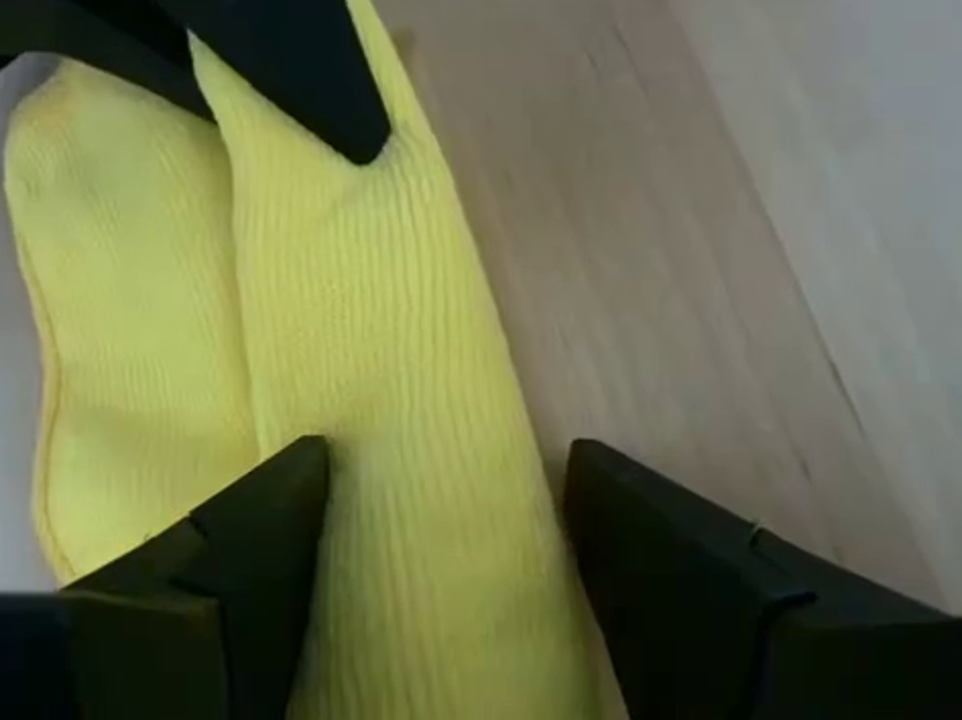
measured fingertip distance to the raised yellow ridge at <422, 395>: 1.7cm.
